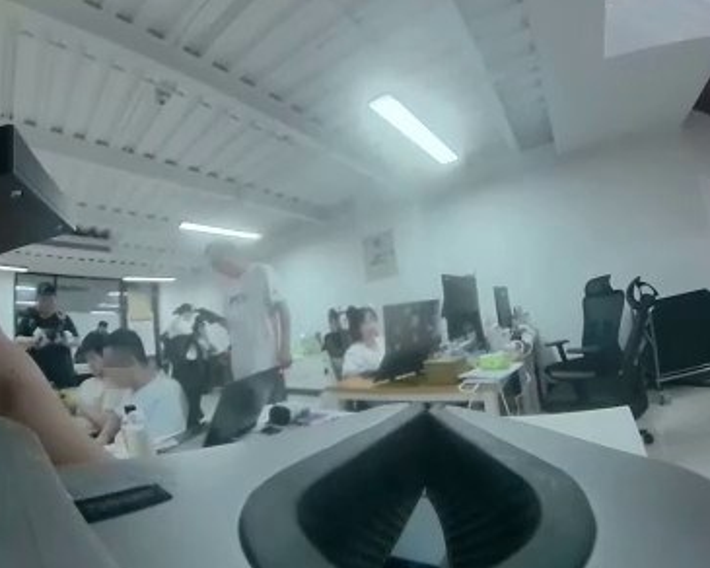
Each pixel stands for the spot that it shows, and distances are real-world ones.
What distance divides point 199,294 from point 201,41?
211.35 inches

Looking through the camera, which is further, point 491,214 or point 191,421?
point 491,214

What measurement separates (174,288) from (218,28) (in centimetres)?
632.8

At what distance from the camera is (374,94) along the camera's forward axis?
266.5cm

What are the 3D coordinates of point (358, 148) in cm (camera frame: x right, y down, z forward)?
(0.2, -174.4, 362.0)

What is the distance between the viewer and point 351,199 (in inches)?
197.54

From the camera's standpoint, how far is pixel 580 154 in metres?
2.935

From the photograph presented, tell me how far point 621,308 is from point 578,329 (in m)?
1.019

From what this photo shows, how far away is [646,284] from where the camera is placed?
132.1cm

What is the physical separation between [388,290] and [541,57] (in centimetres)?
356.5

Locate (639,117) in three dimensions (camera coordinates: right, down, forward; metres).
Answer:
(3.164, -1.906, 2.057)

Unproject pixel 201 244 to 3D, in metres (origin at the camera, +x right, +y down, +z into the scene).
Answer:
(-3.431, -0.825, 6.435)

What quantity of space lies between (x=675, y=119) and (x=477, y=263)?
10.895ft

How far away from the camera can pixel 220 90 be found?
222.7 centimetres

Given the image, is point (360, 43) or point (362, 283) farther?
point (362, 283)

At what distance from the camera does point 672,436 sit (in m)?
1.265

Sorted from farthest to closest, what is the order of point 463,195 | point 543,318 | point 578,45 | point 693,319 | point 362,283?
1. point 362,283
2. point 463,195
3. point 543,318
4. point 693,319
5. point 578,45

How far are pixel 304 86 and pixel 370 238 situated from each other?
8.407 feet

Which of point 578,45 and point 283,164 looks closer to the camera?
point 578,45

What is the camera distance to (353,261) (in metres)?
4.835

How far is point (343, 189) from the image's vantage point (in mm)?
4898

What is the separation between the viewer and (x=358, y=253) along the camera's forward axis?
4784 millimetres

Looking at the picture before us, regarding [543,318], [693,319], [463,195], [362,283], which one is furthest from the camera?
[362,283]
